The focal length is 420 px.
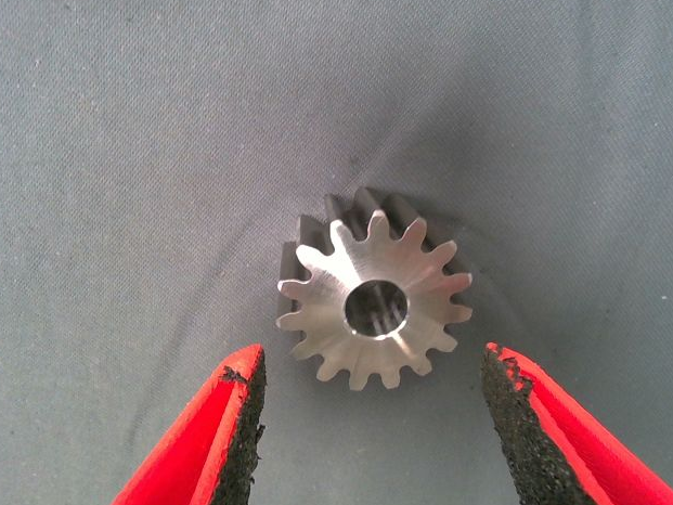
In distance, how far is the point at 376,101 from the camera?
0.365 feet

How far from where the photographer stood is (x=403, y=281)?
0.314 ft

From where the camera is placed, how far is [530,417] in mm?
74

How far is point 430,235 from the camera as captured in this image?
125mm

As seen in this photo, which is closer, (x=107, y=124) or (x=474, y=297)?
(x=107, y=124)

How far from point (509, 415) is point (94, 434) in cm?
13.3

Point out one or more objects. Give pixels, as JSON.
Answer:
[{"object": "smaller gear", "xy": [373, 303]}]

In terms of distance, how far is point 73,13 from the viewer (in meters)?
0.097

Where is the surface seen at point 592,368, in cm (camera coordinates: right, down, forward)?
(9.0, 4.1, 14.5)

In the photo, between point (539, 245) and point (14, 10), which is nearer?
point (14, 10)

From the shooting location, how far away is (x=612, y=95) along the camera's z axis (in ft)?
0.376

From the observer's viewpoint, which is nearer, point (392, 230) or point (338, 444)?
point (392, 230)

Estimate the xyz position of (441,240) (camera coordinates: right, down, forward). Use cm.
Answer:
(3.2, -0.4, 12.7)

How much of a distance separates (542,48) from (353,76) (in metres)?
0.051

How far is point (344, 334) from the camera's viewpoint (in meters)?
0.100

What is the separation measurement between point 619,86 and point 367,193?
0.077 m

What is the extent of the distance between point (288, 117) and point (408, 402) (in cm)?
10.3

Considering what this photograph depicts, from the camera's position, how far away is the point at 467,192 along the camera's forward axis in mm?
122
